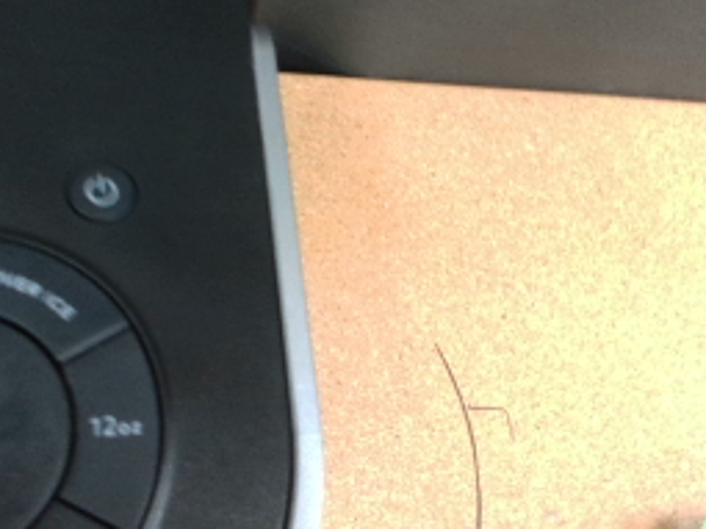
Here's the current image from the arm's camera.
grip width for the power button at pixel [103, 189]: 1 centimetre
